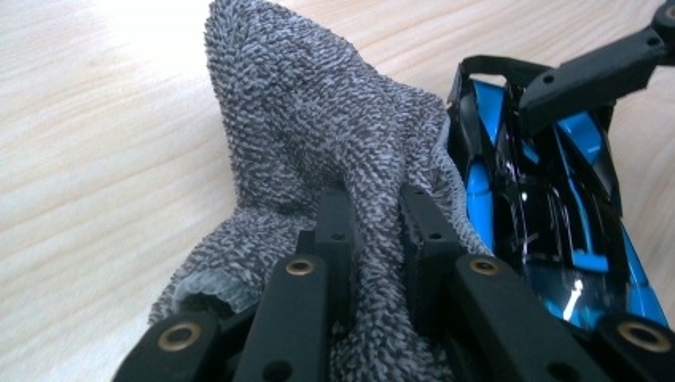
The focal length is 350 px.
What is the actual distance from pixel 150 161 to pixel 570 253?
0.485 ft

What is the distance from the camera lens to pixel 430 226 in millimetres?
73

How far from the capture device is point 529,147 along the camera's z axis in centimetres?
12.4

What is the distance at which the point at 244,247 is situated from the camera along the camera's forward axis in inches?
3.40

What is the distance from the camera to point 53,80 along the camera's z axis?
142 millimetres

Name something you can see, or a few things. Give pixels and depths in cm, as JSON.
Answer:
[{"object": "grey terry cloth", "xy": [319, 144], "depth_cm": 9.0}, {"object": "car", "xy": [550, 215], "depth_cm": 10.8}]

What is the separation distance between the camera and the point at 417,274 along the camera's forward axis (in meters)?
0.070

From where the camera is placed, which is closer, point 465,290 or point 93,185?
point 465,290

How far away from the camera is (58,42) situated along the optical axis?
152 millimetres

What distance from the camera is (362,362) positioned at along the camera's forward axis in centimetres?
7.0

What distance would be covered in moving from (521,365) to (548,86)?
98 millimetres

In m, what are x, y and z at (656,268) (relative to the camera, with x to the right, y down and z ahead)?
(0.135, 0.033, 0.145)

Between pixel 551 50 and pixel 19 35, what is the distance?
0.278 meters

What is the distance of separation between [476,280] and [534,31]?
21.9 cm

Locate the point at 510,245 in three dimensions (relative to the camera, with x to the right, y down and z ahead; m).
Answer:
(0.054, 0.017, 0.108)

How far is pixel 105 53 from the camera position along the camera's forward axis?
0.504 ft

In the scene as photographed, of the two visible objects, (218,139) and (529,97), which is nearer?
(529,97)

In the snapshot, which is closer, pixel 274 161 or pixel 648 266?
pixel 274 161
